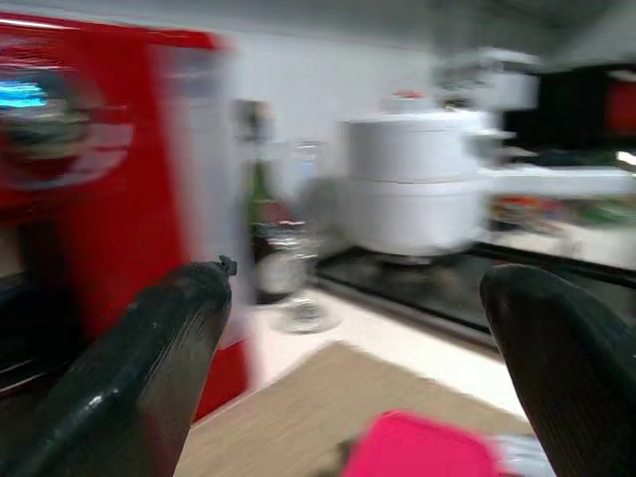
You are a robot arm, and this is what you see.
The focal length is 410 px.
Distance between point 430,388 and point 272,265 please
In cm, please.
20.6 centimetres.
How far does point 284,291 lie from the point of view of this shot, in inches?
18.2 inches.
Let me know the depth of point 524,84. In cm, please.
87.9 centimetres.
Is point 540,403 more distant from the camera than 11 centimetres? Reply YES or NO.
NO.
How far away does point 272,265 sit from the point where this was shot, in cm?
44.6 centimetres.
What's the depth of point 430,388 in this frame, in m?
0.330 metres.
